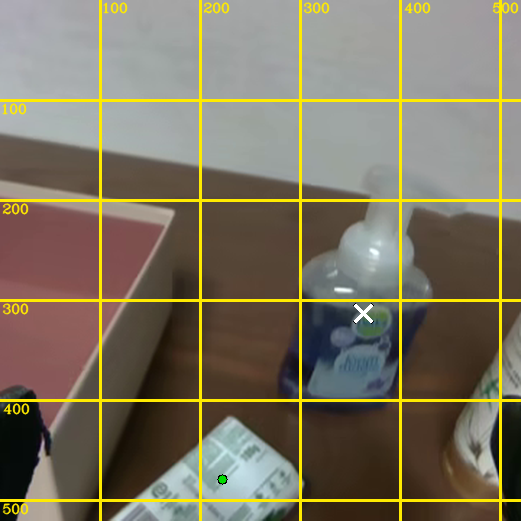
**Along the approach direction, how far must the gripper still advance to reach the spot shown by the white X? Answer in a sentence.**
Along the gripper's pointing direction, the spot shown by the white X lies ahead of the fingertips by 6.1 inches.

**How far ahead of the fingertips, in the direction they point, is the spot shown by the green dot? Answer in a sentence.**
The remaining forward travel before the fingers are even with the spot shown by the green dot is 3.8 inches.

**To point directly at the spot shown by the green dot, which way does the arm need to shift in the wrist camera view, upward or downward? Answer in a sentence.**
Per the wrist feed, pointing the jaws at the spot shown by the green dot needs a move down.

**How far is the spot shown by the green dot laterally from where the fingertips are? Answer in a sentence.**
The left-right offset of the spot shown by the green dot with respect to the end effector is 0.8 inches to the left.

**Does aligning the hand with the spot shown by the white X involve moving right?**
yes

